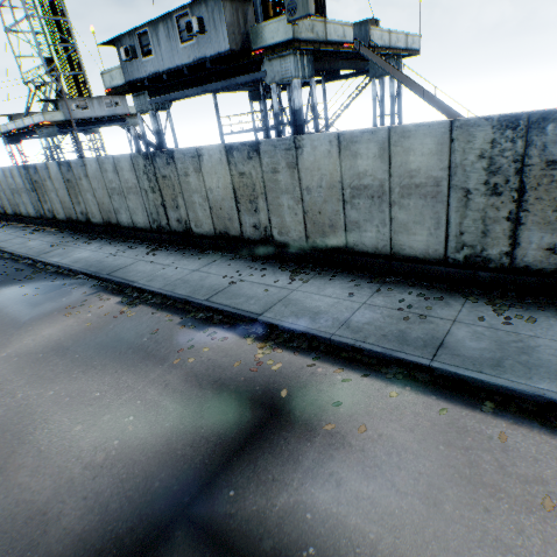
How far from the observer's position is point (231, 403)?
20.0 feet

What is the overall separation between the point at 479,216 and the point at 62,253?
50.2 feet

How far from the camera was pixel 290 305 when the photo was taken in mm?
8494

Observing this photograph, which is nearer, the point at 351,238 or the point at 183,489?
the point at 183,489

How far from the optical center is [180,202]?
42.7ft

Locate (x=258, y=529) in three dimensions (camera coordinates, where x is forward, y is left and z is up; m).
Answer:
(4.16, 0.23, -2.82)

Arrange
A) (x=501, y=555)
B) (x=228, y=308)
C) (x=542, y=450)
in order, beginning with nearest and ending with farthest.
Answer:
(x=501, y=555)
(x=542, y=450)
(x=228, y=308)

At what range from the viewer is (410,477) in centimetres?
448

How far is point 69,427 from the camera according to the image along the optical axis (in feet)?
20.1

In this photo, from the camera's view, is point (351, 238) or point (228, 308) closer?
point (228, 308)

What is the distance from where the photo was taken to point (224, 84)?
15.9m

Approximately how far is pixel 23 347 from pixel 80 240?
9.45 metres

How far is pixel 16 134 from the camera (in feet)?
136

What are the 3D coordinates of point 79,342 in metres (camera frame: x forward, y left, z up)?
(8.73, 4.66, -1.49)

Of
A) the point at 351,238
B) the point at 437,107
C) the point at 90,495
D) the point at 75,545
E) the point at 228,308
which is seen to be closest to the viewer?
the point at 75,545

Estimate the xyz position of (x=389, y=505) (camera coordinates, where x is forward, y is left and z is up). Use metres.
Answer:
(4.20, -1.26, -2.57)

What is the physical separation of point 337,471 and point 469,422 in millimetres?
1970

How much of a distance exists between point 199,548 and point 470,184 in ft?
24.3

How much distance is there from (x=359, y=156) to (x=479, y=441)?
6.12 meters

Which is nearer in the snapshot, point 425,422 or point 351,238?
point 425,422

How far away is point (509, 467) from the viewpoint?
4.41 metres

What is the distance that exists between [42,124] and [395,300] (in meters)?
38.6

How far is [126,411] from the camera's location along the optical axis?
6.27 m
